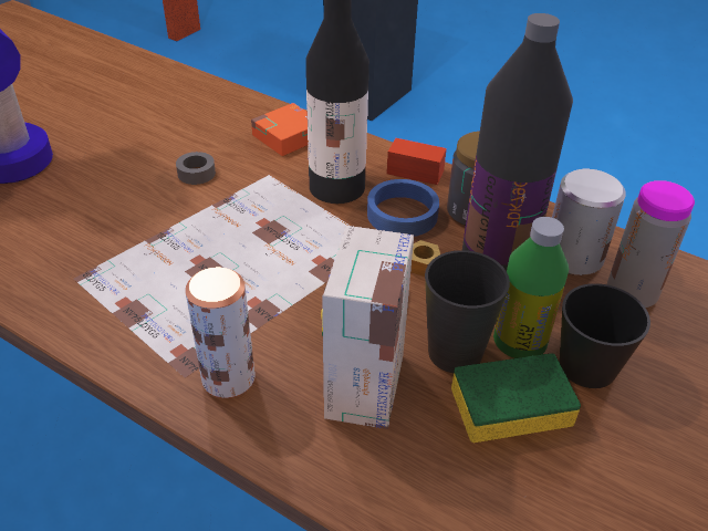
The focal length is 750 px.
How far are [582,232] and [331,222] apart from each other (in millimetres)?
313

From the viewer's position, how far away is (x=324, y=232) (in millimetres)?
944

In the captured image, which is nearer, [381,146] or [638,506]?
[638,506]

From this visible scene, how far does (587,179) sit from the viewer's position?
85.2 cm

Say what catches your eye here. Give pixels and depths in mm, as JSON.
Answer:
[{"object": "block", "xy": [416, 160], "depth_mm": 1012}, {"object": "bottle", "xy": [519, 144], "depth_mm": 739}, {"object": "sponge", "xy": [514, 397], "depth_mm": 712}]

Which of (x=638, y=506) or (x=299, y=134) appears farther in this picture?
(x=299, y=134)

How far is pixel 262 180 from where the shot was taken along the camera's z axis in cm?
102.5

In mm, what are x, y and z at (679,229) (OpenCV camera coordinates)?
(342, -38, 769)

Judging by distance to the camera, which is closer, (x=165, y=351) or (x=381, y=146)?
(x=165, y=351)

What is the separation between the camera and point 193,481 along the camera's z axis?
1433mm

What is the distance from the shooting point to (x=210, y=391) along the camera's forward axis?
743 mm

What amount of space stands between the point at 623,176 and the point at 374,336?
1800mm

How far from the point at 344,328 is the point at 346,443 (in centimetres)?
13.6

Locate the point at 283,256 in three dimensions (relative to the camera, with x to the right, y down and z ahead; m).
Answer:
(-0.085, -0.011, 0.910)

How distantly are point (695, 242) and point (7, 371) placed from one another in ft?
5.68

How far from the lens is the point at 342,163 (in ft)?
3.11

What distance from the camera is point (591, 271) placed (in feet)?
2.91

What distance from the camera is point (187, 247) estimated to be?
0.92m
